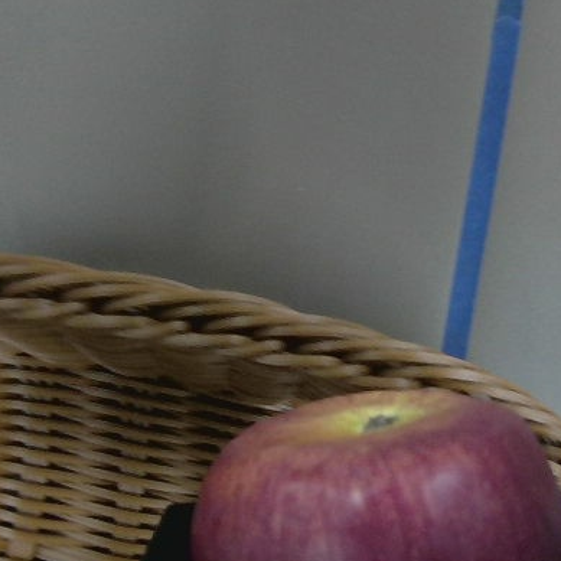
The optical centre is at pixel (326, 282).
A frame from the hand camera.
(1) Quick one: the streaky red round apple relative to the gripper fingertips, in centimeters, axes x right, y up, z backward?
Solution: [0.0, 1.3, 3.0]
